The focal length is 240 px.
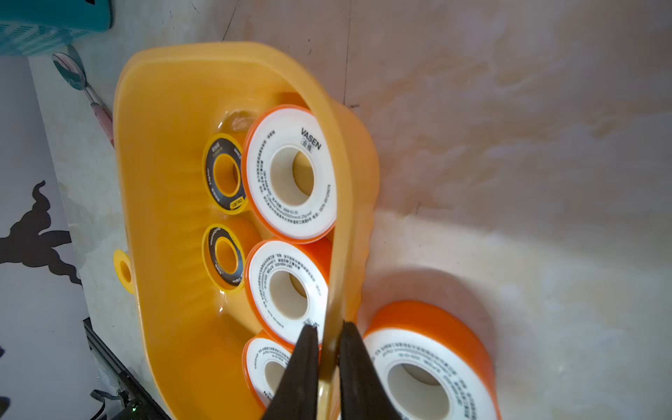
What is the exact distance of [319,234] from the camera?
0.135 meters

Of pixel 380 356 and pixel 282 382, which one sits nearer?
pixel 282 382

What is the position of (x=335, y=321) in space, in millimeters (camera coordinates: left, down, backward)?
(-3, 43, -91)

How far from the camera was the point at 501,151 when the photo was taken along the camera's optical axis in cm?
10.4

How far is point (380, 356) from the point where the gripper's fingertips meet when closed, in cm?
5.2

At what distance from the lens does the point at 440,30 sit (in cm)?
10.7

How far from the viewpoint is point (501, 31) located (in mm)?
97

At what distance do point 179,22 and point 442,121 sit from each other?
22.6 cm

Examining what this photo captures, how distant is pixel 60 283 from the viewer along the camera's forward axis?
54.3 cm

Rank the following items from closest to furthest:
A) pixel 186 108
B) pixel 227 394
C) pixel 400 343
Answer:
1. pixel 400 343
2. pixel 186 108
3. pixel 227 394

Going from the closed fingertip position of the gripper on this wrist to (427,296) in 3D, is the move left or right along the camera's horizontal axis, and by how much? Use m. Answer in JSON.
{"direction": "right", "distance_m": 0.055}

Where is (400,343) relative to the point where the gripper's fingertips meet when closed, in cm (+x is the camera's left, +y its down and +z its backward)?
(-3.6, 1.7, -2.6)

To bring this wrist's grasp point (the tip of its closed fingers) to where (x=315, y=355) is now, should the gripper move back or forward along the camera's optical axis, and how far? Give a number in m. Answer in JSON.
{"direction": "back", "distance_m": 0.019}

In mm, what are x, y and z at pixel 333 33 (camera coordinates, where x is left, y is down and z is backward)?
(-3, -89, -132)

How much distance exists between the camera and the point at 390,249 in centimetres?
13.9

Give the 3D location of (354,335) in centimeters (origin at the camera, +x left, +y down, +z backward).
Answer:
(-0.9, 4.4, -8.5)

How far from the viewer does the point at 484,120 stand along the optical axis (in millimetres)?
105

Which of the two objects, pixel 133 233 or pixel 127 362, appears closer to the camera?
pixel 133 233

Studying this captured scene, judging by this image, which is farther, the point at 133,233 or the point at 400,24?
the point at 133,233

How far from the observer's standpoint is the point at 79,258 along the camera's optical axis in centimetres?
50.0

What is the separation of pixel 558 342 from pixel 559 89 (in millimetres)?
102

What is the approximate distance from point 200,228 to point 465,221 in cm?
20.3

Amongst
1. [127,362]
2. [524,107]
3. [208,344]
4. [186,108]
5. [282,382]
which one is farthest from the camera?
[127,362]

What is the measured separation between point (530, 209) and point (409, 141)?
60 mm

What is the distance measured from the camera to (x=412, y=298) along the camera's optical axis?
0.452 ft

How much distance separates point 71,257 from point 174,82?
0.678 metres
